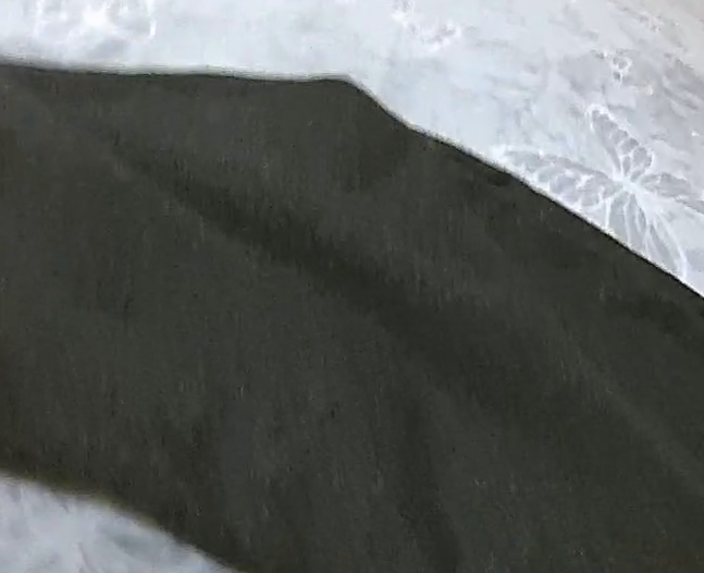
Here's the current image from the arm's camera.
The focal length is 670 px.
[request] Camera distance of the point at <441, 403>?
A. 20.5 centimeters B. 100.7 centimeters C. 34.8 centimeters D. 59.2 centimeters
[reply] A
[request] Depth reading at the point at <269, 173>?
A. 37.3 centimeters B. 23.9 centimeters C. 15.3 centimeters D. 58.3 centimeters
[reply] B
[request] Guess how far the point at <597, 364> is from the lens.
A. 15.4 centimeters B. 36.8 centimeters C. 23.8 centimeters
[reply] C
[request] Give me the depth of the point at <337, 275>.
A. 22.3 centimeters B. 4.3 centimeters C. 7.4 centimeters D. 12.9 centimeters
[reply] A
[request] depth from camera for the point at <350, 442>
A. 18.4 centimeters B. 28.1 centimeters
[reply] A
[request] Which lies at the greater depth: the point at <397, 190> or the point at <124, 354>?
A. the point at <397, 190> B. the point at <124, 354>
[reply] A
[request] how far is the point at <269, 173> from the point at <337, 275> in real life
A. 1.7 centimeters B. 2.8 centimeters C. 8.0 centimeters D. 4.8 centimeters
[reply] D
